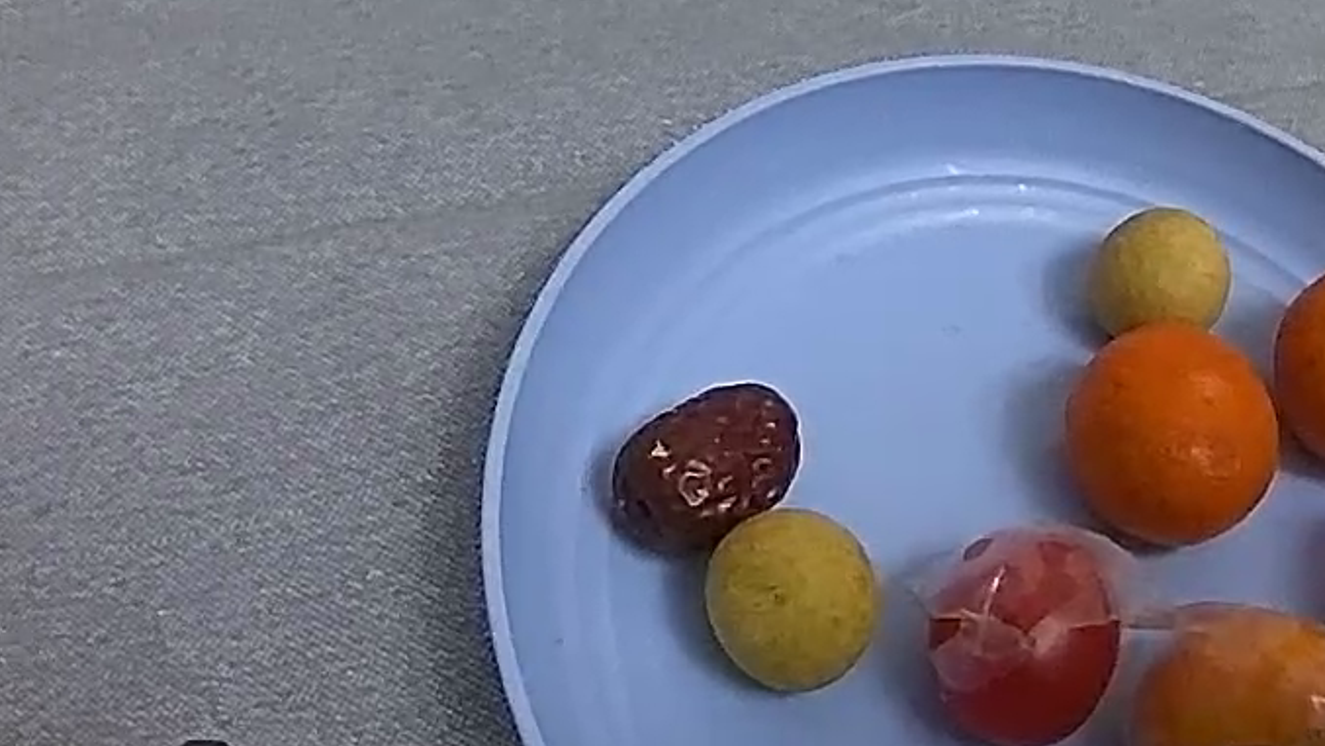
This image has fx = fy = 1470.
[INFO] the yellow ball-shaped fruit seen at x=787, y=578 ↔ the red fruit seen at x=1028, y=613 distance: 3.6 centimetres.
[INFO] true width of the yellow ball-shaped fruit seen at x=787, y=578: 2.6 centimetres.
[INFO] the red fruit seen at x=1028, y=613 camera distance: 21.4 centimetres.
